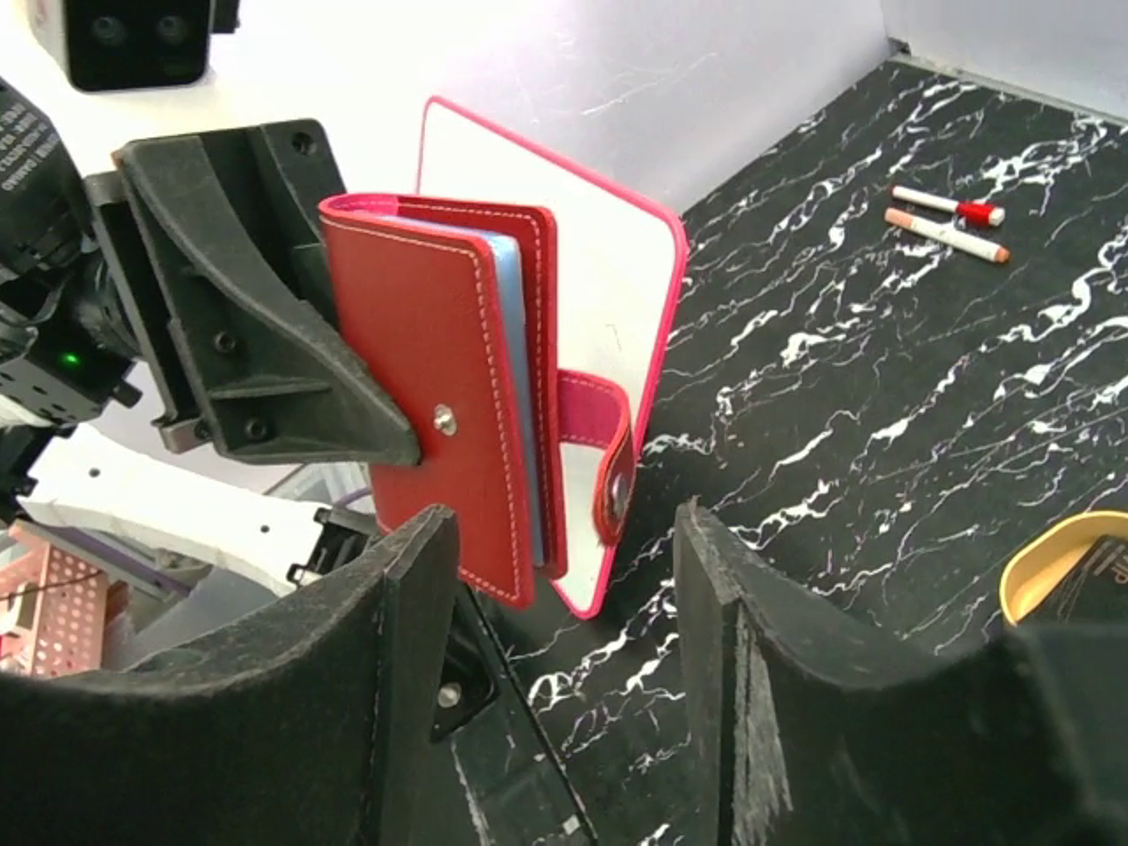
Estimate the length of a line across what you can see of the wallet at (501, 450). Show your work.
Real size: about 10.7 cm
Opposite edges: (452, 202), (532, 601)
Size in pixels = sqrt((532 - 452)^2 + (601 - 202)^2) = 407 px
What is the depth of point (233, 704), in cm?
5.3
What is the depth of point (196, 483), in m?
0.54
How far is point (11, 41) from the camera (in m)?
0.57
